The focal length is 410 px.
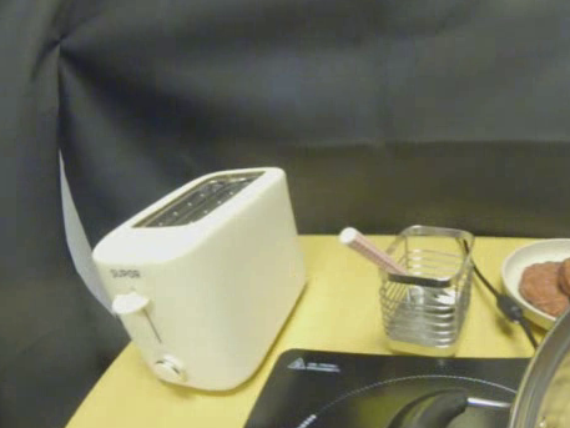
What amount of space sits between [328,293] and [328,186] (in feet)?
0.70

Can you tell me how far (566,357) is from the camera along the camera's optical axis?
11.9 cm

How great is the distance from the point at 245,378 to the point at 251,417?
115 mm

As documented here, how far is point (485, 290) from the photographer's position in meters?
0.44

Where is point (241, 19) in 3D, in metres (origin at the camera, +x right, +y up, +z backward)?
(-0.106, 0.351, -0.582)

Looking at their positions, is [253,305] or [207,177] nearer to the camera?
[253,305]

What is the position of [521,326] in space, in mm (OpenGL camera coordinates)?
(233, -128, -332)

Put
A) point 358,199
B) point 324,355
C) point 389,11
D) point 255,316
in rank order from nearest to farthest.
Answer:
point 324,355
point 255,316
point 389,11
point 358,199

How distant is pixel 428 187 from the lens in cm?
58.3

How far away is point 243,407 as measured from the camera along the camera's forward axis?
0.36m

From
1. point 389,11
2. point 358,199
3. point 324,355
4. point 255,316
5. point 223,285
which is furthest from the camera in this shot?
point 358,199

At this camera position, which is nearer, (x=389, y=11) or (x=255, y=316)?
(x=255, y=316)

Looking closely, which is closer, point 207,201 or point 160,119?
point 207,201

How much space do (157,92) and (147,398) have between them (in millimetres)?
543

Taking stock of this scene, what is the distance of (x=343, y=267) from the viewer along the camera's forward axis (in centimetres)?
57.0

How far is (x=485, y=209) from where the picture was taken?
1.824 feet

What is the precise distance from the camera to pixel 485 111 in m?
0.51

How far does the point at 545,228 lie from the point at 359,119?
35.3cm

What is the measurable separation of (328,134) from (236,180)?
0.19 meters

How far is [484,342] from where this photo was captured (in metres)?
0.35

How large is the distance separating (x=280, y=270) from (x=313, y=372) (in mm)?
179

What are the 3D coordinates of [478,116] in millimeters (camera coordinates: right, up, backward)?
(263, 169, -513)

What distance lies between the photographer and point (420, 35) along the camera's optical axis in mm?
506
